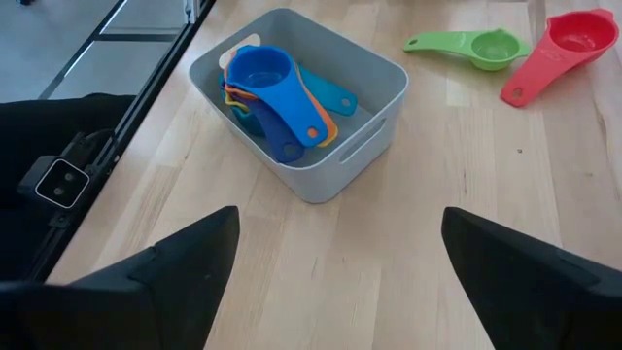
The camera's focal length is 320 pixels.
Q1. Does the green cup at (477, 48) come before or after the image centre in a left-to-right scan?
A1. After

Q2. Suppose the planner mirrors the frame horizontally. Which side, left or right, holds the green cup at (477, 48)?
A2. Left

